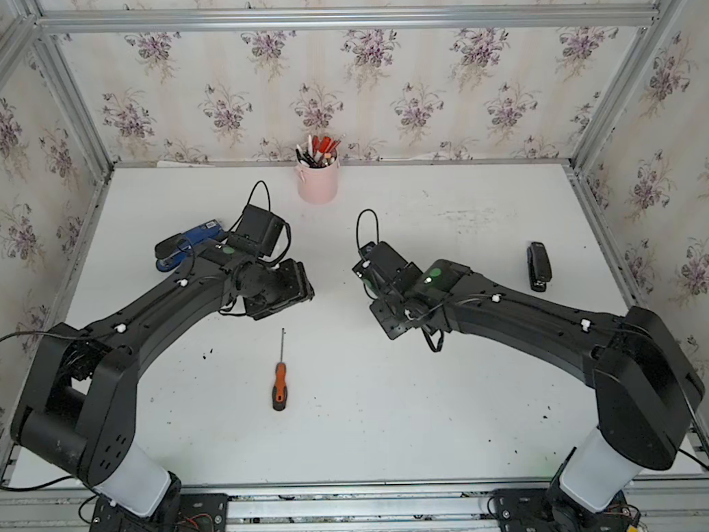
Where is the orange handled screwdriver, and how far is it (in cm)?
(280, 391), 85.2 cm
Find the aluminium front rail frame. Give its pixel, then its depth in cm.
(692, 523), 76.0 cm
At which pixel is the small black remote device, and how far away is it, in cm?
(538, 260), 101.1 cm
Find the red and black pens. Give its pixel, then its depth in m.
(319, 153), 1.110 m
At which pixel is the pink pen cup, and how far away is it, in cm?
(316, 185), 114.0 cm
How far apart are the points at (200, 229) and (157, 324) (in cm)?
55.7
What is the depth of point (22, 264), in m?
0.959
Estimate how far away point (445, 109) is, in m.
1.171
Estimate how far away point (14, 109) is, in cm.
92.4
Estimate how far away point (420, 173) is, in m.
1.234
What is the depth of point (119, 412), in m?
0.454
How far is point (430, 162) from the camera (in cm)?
127.2
